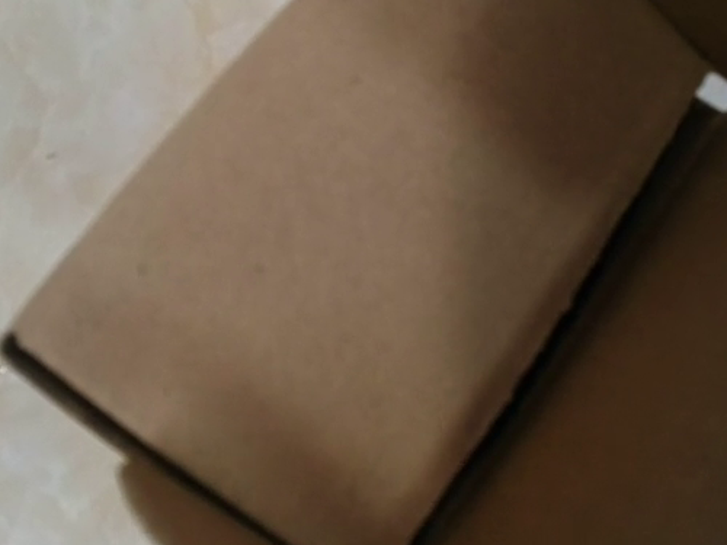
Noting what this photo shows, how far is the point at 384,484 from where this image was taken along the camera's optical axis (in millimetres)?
97

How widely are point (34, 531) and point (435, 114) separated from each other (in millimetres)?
163

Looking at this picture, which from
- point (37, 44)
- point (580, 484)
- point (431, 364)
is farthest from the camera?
point (37, 44)

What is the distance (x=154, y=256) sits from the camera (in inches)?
3.62

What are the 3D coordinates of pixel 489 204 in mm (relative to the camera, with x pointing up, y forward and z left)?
(10, 105, -18)

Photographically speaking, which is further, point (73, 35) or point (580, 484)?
point (73, 35)

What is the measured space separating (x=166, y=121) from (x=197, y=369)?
121 mm

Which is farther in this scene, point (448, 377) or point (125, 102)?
point (125, 102)

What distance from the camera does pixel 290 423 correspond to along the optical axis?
0.095 m

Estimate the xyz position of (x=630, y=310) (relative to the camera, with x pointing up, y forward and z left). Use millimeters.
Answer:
(-5, 97, -36)

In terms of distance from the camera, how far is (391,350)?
3.90 inches

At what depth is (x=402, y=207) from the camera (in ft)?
0.332

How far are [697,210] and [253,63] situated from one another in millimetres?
65

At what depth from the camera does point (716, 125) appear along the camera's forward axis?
0.115 metres

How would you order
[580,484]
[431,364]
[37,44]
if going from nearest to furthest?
1. [580,484]
2. [431,364]
3. [37,44]

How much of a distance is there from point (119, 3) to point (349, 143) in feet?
0.412

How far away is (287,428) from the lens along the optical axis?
0.311 ft

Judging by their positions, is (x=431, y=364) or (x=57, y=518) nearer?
(x=431, y=364)

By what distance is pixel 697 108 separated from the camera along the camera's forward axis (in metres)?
0.119

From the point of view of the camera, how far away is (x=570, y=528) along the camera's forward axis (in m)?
0.073

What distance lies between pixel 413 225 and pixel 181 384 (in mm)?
38

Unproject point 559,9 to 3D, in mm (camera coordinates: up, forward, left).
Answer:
(41, 110, -31)
